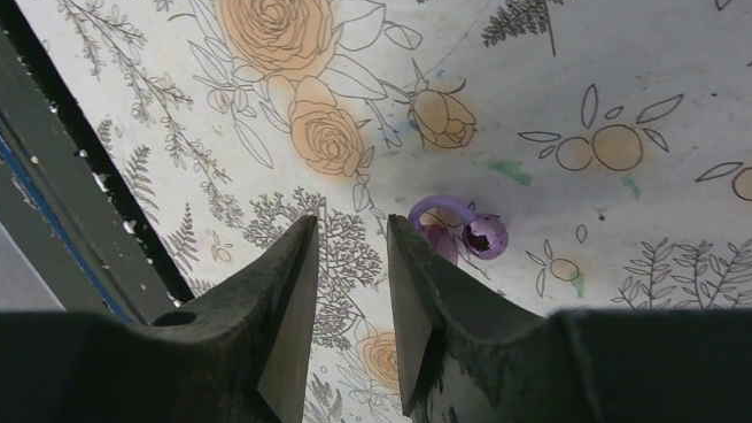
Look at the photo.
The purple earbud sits 148 millimeters from the camera.
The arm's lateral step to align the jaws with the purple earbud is 39 millimeters right.
